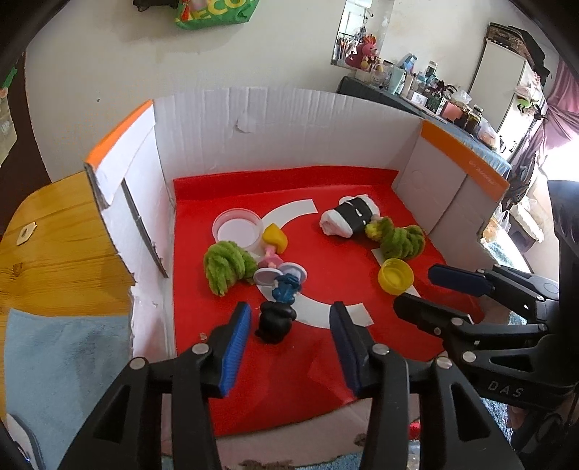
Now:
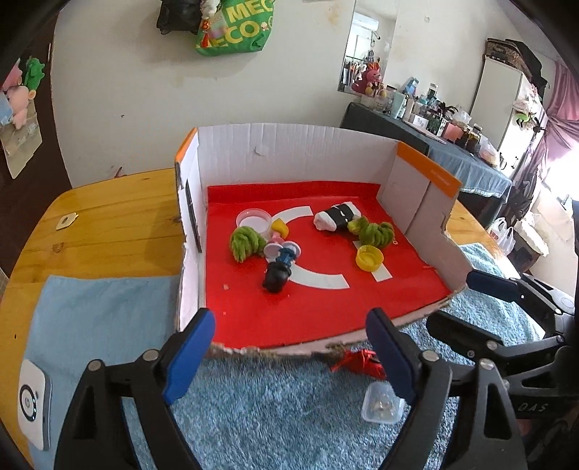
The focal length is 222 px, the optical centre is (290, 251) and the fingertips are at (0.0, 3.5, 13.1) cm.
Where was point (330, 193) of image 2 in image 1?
[337, 181]
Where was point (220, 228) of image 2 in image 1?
[193, 239]
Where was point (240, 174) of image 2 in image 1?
[217, 159]
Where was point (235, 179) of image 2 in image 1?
[210, 166]
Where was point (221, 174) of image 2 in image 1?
[190, 160]
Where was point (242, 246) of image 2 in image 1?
[221, 276]
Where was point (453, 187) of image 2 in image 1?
[499, 188]
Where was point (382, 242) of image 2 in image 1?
[410, 253]
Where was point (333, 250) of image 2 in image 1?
[347, 265]
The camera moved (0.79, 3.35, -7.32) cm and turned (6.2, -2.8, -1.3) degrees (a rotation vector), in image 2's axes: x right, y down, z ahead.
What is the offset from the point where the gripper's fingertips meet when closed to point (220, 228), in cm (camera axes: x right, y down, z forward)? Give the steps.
Same point in image 1: (193, 239)
Lens distortion: small
Without the rotation = (193, 239) rotated by (-6.2, 2.8, 1.3) degrees = (206, 261)
Shift in y = 261 − 228 = 33 px
Pixels from centre = 261 − 251 = 10 px
Depth = (focal length × move down − pixels from centre × move ahead) / shift = (222 × 3.35 − 10 × (-7.32)) / 33 = (743.7 − (-73.2)) / 33 = 816.9 / 33 = 24.8 cm
Right of the camera ≈ -8.1 cm
Down from the camera ≈ -2.6 cm
From the fingertips = (right, down, depth) − fingertips = (-8.1, -2.6, 24.8) − (0.0, 3.5, 13.1) = (-8.1, -6.1, 11.7) cm
Is that point where the fingertips would close? no
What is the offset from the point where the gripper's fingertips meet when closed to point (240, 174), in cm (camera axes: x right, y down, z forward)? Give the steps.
Same point in image 1: (217, 159)
Lens distortion: too large to triangulate
Depth ≈ 26.4 cm
Right of the camera ≈ -6.3 cm
Down from the camera ≈ -9.7 cm
From the fingertips = (right, down, depth) − fingertips = (-6.3, -9.7, 26.4) − (0.0, 3.5, 13.1) = (-6.3, -13.2, 13.3) cm
Is that point where the fingertips would close? no
